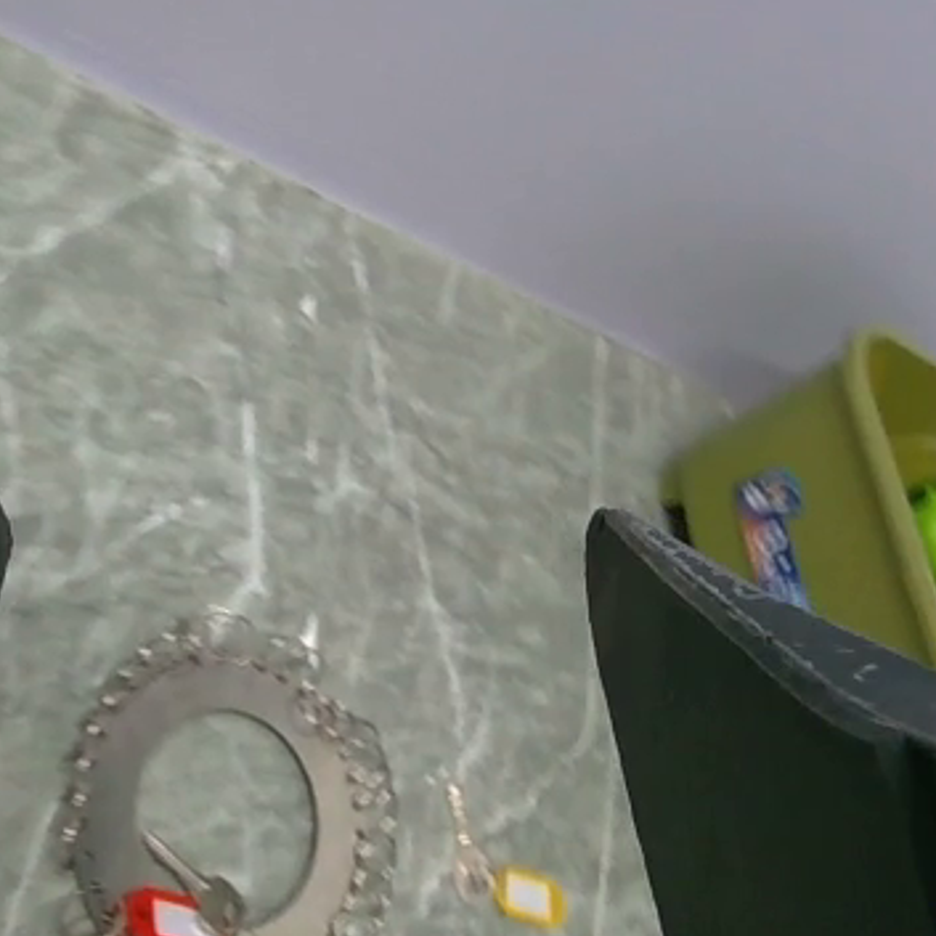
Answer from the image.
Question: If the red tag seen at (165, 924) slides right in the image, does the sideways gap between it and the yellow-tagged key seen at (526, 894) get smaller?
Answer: yes

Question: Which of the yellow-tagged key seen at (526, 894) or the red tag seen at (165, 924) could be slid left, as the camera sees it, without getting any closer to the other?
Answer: the red tag

